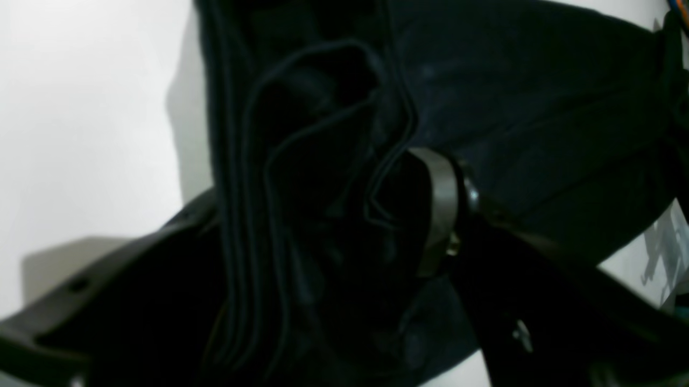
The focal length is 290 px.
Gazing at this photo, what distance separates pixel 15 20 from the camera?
8.4cm

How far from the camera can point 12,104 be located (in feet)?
0.272
